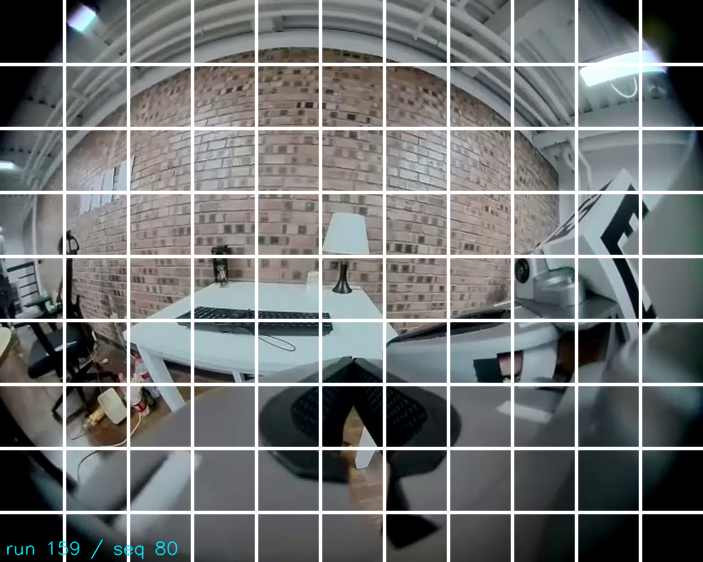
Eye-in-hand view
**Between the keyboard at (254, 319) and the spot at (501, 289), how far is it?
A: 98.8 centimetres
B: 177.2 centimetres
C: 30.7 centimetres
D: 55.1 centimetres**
B

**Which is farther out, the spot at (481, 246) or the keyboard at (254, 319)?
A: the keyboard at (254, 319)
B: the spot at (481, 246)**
B

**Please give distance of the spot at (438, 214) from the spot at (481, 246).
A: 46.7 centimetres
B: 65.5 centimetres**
A

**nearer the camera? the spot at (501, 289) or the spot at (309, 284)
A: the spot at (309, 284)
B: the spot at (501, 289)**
A

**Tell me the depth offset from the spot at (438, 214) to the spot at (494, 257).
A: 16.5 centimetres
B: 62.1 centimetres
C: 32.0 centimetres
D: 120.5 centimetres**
A

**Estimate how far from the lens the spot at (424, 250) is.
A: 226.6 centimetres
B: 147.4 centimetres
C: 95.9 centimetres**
C

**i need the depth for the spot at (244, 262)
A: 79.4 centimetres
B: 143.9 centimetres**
A

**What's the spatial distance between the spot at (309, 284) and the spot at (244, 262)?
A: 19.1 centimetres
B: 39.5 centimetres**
B

